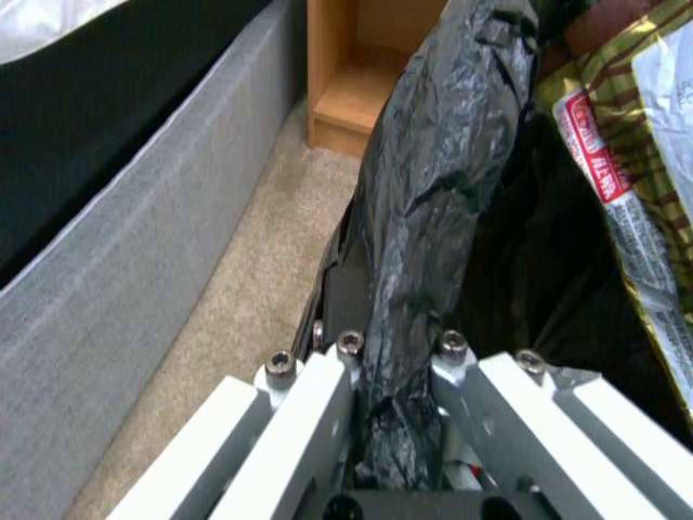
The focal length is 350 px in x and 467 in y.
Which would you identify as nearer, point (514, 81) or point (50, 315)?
point (514, 81)

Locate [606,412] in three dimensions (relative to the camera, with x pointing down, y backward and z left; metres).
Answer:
(0.024, -0.072, -0.054)

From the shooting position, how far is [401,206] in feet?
0.323

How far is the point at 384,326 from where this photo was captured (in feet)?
0.303

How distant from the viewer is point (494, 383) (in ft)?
0.255

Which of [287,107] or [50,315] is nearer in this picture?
[50,315]

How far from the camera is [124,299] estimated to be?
38.6 centimetres

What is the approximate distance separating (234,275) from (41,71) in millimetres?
318

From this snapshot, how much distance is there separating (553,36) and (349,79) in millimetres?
710

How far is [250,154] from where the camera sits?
2.057ft

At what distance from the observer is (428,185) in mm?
96

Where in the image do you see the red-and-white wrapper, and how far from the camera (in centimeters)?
[613,188], 11.8 centimeters

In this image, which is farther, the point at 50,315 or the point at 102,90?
the point at 102,90

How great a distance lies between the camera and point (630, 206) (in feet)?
0.384

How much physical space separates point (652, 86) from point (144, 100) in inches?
18.23

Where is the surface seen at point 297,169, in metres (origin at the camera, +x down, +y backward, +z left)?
(-0.136, -0.723, 0.097)

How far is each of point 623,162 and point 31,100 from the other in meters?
0.397

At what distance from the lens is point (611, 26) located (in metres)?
0.113
